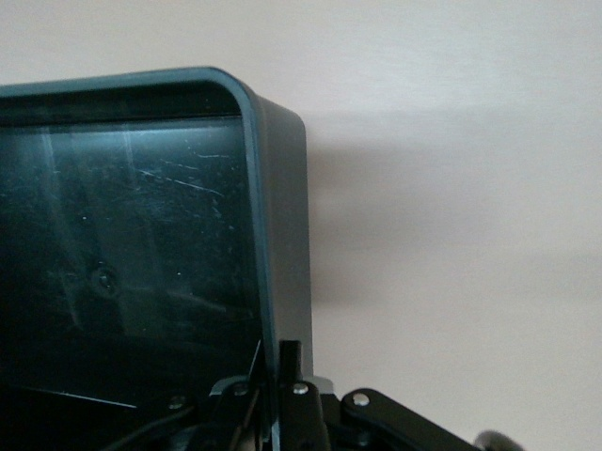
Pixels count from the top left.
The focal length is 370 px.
[INFO] lens-to-spot at pixel [109, 108] distance: 17.3 cm
[INFO] distant one of the spot at pixel [404, 421], the spot at pixel [382, 318]: The spot at pixel [382, 318]
[INFO] depth to the spot at pixel [375, 193]: 26.2 cm
[INFO] the spot at pixel [67, 212] camera range: 25.5 cm
[INFO] sensor-to-spot at pixel [501, 136] distance: 24.3 cm
[INFO] measured distance the spot at pixel [382, 318] to the spot at pixel [501, 136]: 15.7 cm
[INFO] distance camera to the spot at pixel [222, 327]: 25.3 cm
